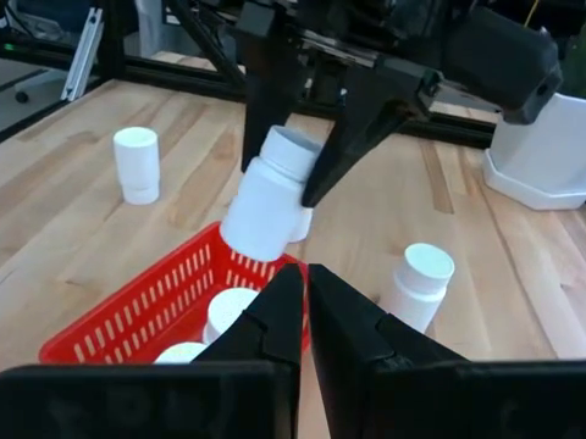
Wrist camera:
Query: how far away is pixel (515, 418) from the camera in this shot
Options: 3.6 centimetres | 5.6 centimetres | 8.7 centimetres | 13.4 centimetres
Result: 3.6 centimetres
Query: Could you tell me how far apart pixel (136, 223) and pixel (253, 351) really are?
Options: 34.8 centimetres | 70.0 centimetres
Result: 34.8 centimetres
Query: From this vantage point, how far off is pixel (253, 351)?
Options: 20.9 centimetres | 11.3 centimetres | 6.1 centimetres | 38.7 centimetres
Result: 6.1 centimetres
